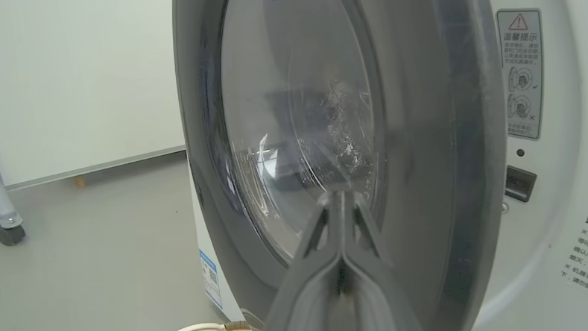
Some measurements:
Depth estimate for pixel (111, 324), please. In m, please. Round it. 0.71
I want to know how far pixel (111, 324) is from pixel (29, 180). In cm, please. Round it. 54
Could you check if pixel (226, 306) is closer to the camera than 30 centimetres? Nope.
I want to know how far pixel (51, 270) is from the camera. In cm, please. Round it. 87
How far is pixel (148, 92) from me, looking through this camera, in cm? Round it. 116
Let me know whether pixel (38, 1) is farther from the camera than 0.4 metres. Yep.
